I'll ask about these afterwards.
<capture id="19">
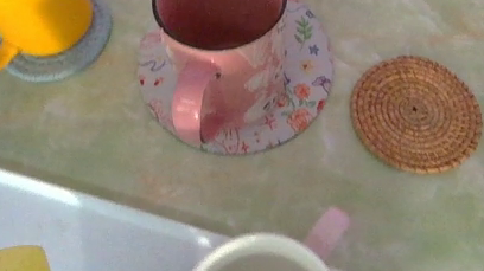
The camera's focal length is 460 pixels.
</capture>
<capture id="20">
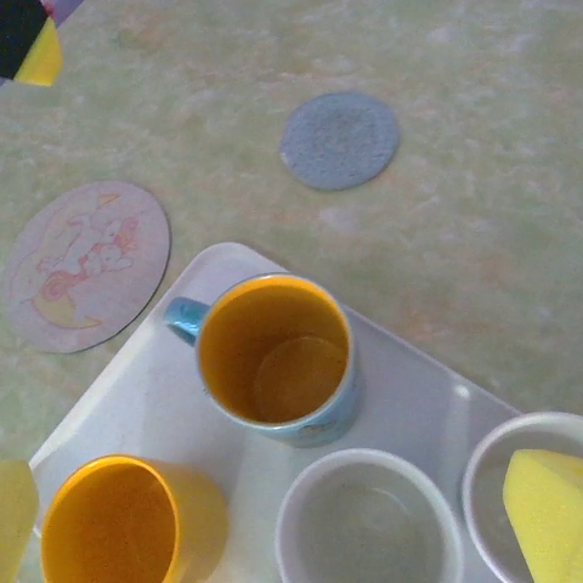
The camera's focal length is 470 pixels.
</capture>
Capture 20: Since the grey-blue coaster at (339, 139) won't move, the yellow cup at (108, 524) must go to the right in the image to meet it.
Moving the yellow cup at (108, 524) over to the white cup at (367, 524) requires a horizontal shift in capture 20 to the right.
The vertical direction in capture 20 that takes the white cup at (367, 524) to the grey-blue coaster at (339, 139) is up.
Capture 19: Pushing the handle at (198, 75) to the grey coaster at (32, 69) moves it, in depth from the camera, farther
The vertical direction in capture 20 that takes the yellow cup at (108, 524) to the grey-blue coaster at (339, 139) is up.
